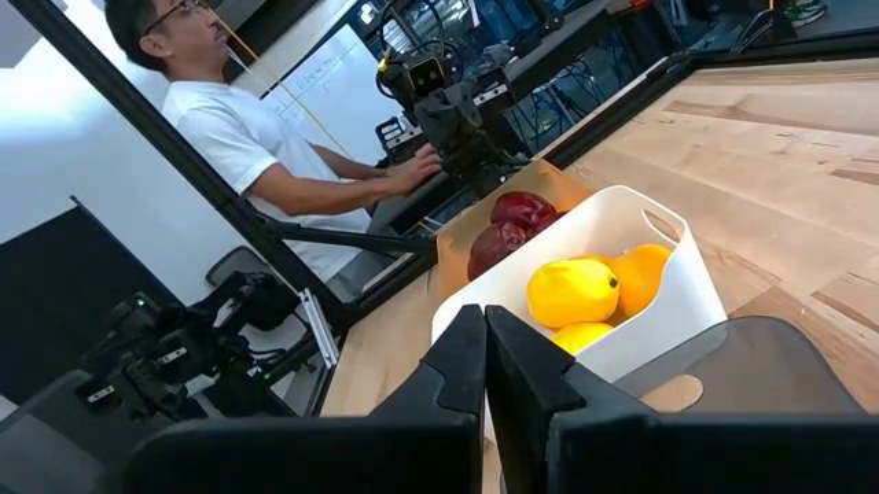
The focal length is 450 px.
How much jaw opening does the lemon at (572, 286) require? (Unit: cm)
around 4.2 centimeters

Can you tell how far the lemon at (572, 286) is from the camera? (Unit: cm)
around 30.0 centimeters

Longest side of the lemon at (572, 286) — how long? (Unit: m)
around 0.062 meters

